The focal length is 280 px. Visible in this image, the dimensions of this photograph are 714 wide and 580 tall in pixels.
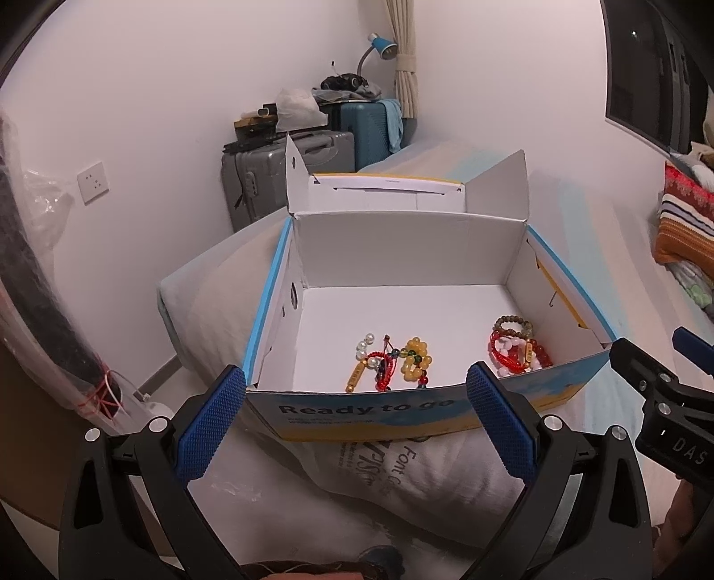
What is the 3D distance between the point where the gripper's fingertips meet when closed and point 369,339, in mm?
194

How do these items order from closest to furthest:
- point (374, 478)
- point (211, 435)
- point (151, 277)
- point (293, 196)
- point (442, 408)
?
point (211, 435) → point (442, 408) → point (374, 478) → point (293, 196) → point (151, 277)

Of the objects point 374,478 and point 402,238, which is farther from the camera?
point 402,238

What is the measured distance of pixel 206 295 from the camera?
395mm

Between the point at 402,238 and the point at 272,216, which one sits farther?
the point at 272,216

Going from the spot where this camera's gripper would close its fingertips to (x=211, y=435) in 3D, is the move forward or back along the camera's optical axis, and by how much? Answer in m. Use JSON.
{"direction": "back", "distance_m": 0.056}

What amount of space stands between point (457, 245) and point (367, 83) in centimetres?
103.9

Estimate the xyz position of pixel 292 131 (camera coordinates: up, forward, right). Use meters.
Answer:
(0.542, 0.791, -0.212)

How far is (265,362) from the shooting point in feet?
0.659

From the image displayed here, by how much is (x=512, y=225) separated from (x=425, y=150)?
0.874 m

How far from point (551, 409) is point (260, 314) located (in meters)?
0.331

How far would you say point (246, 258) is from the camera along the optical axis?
0.439m

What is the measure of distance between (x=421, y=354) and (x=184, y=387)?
93.6 centimetres

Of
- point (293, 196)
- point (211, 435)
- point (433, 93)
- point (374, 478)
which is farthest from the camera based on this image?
point (433, 93)

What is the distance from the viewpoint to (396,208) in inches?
21.49

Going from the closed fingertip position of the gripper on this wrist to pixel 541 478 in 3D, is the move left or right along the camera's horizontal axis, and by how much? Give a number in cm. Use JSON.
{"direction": "right", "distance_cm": 4.6}

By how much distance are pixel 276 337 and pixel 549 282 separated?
1.075 feet

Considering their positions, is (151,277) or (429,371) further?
(151,277)

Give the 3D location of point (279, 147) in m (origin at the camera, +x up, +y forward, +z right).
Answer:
(0.420, 0.690, -0.219)

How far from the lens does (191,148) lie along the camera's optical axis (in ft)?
2.188

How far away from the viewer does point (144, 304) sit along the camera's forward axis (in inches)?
28.23

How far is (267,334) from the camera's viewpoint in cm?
20.9

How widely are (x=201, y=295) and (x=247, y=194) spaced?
0.476 meters

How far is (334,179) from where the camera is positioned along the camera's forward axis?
53.0cm

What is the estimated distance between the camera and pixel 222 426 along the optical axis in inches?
3.27

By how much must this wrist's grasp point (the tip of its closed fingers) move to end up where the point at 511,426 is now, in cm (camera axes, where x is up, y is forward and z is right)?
(-0.8, -6.1, 5.0)

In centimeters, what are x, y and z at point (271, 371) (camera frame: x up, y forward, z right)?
(-6.5, 21.3, -6.9)
